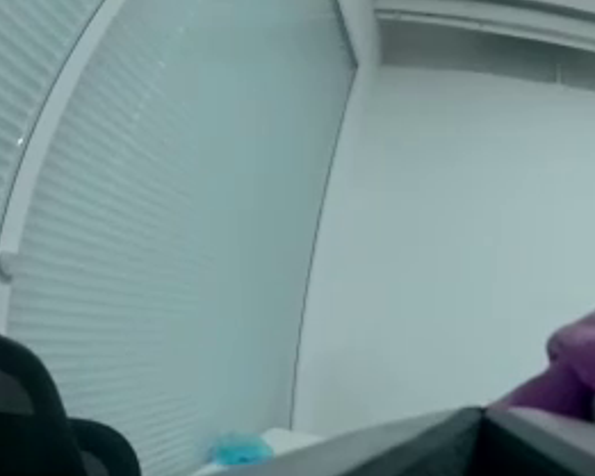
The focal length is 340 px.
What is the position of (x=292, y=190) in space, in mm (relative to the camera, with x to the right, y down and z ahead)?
(-20, -173, 1311)

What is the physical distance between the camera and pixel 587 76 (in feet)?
4.856

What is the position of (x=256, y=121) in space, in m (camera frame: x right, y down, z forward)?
(-0.131, -0.335, 1.049)

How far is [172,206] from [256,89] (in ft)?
1.408

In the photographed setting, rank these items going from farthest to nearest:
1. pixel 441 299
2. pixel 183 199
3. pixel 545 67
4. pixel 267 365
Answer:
pixel 545 67, pixel 441 299, pixel 267 365, pixel 183 199

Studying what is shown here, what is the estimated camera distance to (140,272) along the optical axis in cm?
74.7

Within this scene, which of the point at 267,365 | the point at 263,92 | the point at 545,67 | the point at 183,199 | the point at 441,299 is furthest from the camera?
the point at 545,67

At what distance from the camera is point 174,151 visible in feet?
2.597

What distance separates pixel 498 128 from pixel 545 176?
38.1 cm

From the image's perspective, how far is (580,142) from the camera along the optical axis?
4.508ft

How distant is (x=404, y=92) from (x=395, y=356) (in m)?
1.448

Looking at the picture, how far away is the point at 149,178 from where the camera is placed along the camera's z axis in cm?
74.4

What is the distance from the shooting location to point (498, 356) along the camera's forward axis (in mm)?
1239

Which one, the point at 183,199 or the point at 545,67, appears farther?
the point at 545,67

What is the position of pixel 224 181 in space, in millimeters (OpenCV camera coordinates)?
(-193, -147, 964)

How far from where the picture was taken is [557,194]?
1343mm

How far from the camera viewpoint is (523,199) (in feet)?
4.606

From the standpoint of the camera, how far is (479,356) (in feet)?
4.163

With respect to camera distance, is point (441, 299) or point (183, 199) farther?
point (441, 299)

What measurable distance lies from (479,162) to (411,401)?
3.968 feet

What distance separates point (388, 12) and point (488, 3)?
0.557 m

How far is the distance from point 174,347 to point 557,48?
2.517 metres

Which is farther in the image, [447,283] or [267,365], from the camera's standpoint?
[447,283]
